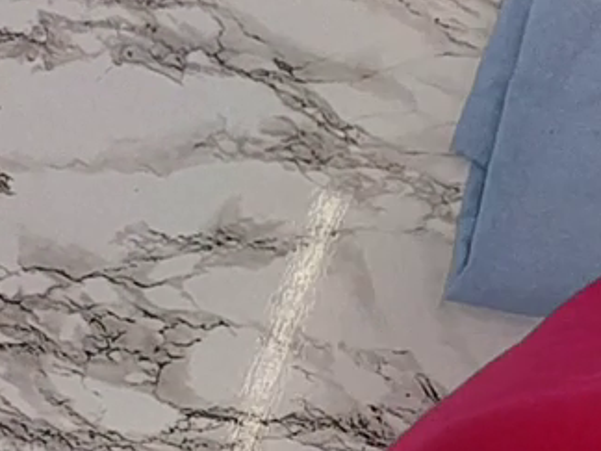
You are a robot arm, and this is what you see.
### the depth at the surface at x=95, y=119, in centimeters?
That's 36.4cm.

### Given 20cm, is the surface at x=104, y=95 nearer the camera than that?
no

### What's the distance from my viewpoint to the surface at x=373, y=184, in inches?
About 13.9in from the camera.

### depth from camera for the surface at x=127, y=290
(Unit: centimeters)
Around 34.1cm.

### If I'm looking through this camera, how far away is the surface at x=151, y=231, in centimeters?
Around 34.8cm.

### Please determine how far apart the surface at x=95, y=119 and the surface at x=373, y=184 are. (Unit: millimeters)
Roughly 168mm.

